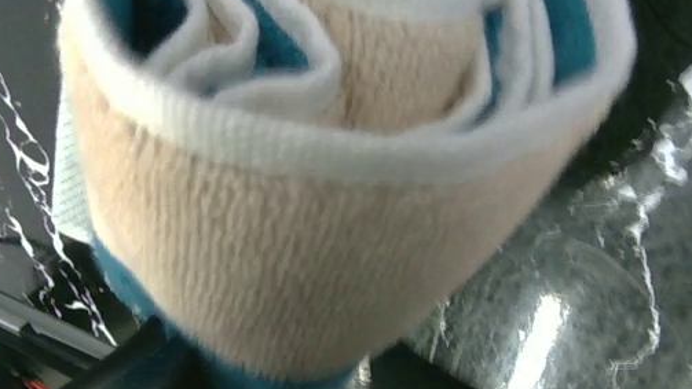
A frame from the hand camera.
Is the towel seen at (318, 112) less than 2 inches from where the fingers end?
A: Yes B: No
B: No
